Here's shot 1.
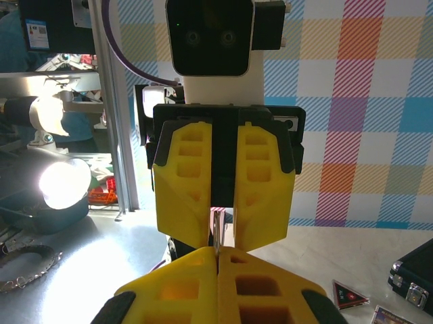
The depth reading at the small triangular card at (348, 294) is 49.2 cm.
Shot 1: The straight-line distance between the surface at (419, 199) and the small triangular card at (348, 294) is 41.8 cm.
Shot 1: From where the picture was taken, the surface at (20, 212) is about 70.0 cm away.
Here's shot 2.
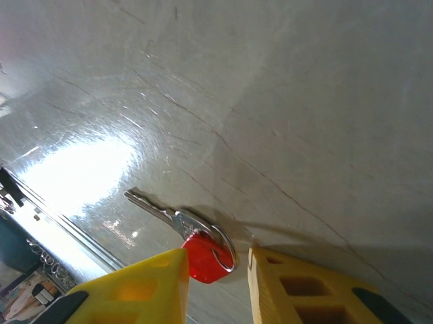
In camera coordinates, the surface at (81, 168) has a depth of 14.5 cm.
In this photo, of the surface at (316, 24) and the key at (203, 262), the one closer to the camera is the surface at (316, 24).
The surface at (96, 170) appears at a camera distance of 13.3 cm.
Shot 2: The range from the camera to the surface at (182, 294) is 8.3 cm.
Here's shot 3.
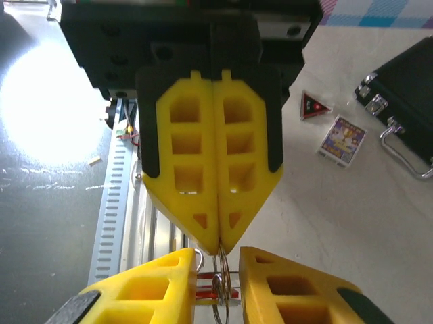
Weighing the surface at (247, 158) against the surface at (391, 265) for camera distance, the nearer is the surface at (247, 158).
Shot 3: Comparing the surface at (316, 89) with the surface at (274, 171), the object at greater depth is the surface at (316, 89).
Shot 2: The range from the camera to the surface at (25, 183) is 27.2 cm.
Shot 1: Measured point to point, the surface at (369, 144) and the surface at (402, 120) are 9.1 cm apart.
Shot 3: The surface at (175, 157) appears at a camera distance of 8.9 cm.
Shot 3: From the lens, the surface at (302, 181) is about 44.9 cm away.
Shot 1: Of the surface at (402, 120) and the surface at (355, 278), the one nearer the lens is the surface at (355, 278).
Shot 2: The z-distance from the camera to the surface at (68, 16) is 7.4 cm.
